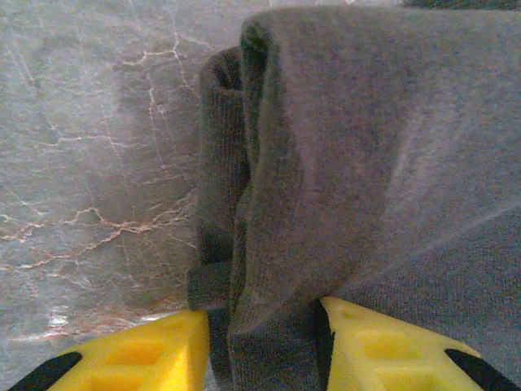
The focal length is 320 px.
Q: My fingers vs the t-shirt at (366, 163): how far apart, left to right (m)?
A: 0.027 meters right, roughly.
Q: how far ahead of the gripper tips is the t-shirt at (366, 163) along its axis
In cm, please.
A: 0.9 centimeters.
